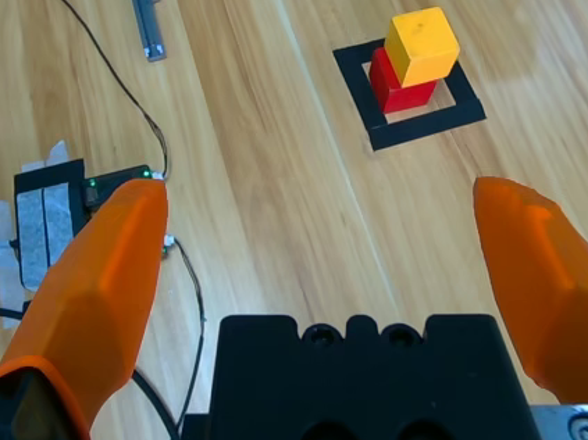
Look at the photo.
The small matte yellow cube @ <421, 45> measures 5 cm across.
